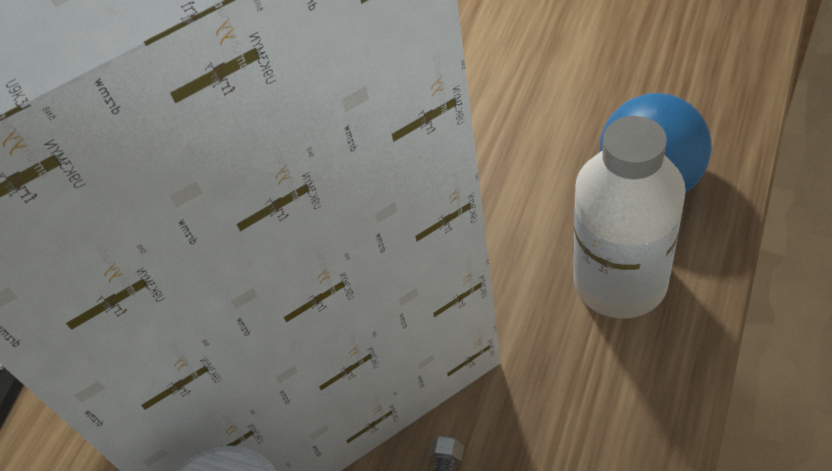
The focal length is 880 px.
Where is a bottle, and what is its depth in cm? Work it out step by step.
Pixel: (627, 220)
Opposite edges: (575, 215), (680, 218)
Size in the image = sqrt((680 - 575)**2 + (218 - 215)**2) = 105 px
Real size ~ 5.3 cm
Distance from the camera = focal length * real size / size in the image = 880 * 5.3 / 105 = 44.4 cm
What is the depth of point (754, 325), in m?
1.224
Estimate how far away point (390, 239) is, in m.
0.365
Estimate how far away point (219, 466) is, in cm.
35.1
